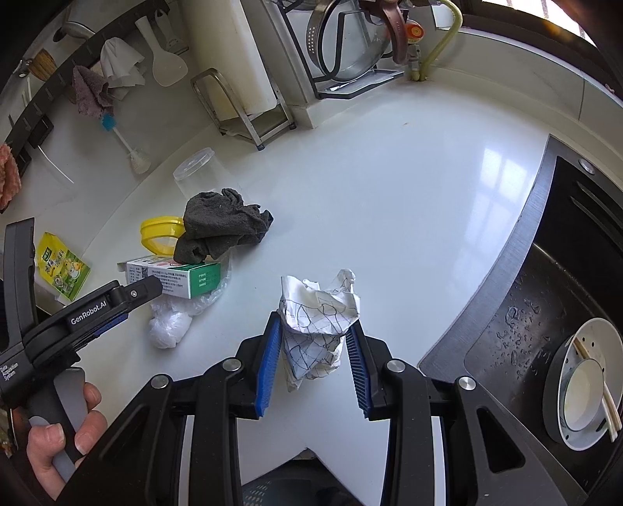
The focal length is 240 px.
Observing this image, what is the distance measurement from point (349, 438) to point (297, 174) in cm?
28.4

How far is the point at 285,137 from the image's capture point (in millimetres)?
359

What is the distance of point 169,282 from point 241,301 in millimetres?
70

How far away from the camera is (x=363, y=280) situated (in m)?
0.19

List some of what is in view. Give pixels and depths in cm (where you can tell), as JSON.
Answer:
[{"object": "crumpled paper", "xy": [319, 311], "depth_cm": 11.2}, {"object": "sink", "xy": [545, 331]}, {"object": "bowl", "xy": [584, 389]}]

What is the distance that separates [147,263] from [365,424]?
23.8cm

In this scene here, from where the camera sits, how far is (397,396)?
63 mm

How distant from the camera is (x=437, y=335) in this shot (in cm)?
14.8

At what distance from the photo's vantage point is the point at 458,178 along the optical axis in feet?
0.69

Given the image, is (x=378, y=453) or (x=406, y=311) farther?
(x=406, y=311)

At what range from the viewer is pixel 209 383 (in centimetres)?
6.4

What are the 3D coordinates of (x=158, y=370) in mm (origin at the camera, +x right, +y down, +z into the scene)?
(-169, 114, 202)

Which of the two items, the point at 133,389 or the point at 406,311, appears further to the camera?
the point at 133,389

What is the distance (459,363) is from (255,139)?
39.6cm

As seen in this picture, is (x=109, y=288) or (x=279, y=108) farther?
(x=279, y=108)

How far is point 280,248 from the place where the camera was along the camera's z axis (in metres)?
0.23

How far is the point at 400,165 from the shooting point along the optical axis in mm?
244

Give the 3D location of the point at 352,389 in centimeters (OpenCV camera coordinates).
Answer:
(2.7, 8.6, 14.8)
